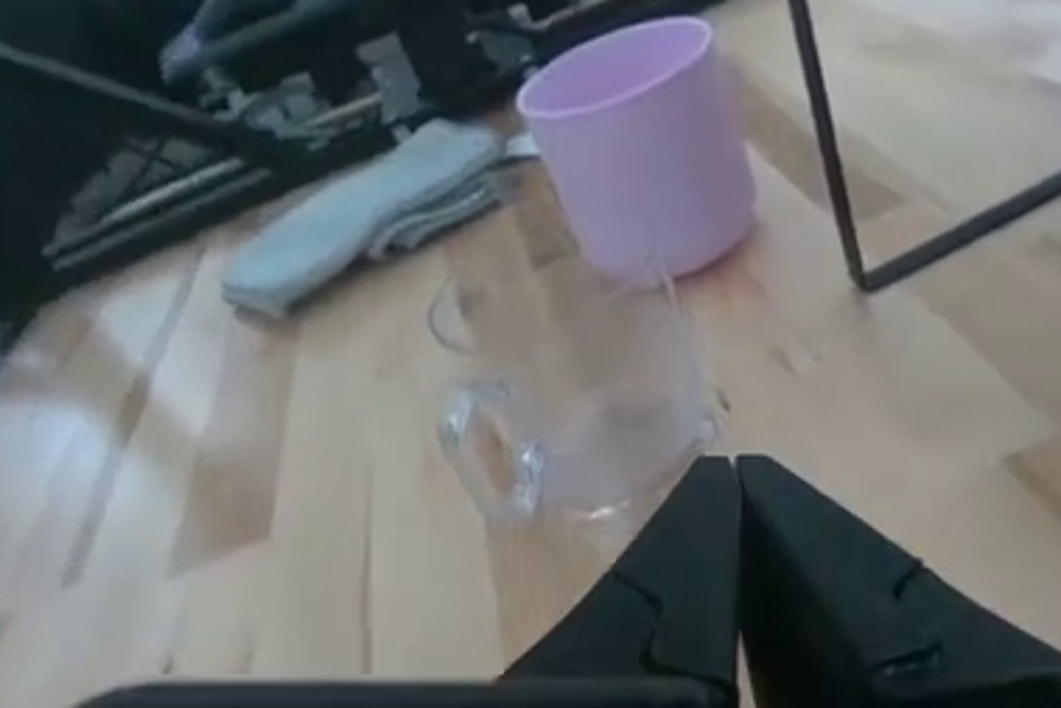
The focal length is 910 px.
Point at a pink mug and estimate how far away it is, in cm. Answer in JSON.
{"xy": [628, 113], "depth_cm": 34.2}
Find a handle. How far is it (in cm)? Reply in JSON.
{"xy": [499, 479], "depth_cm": 33.2}
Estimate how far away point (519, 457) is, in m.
0.338
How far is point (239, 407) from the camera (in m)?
0.446
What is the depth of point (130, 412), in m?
0.487
